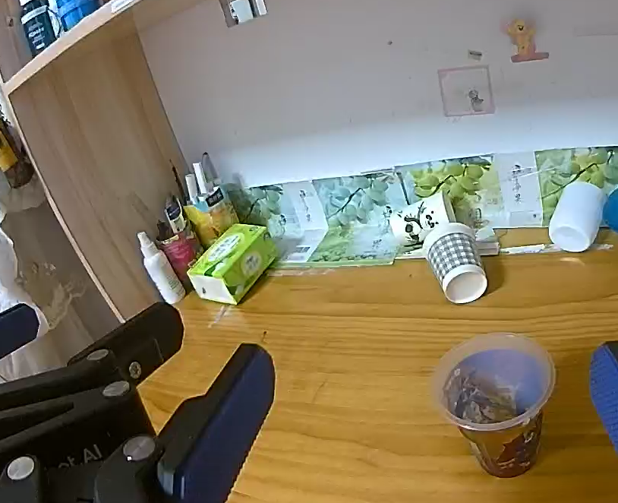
What's the 3D distance the spot at [494, 279] to the spot at [578, 439], in metres? -> 0.257 m.
How far apart, point to point, are the spot at [42, 156] and the spot at [332, 151], in metres? -> 0.467 m.
Tell which is farther away: the spot at [332, 151] or the spot at [578, 439]. -> The spot at [332, 151].
What's the depth to the spot at [42, 156], in metres? -> 0.623 m.
Give me the range from the camera to the spot at [494, 279]. Answer in metres. -> 0.555 m.
Depth check: is the spot at [343, 228] in front of the spot at [42, 150] from the camera's point of view? Return a boolean. -> False
Determine whether the spot at [395, 80] is positioned at a distance of less than 0.4 m from the camera. Return a boolean. -> False
Please compute the straight-line distance between the spot at [42, 150] and the spot at [343, 228]. Answer in metres. -> 0.523 m.
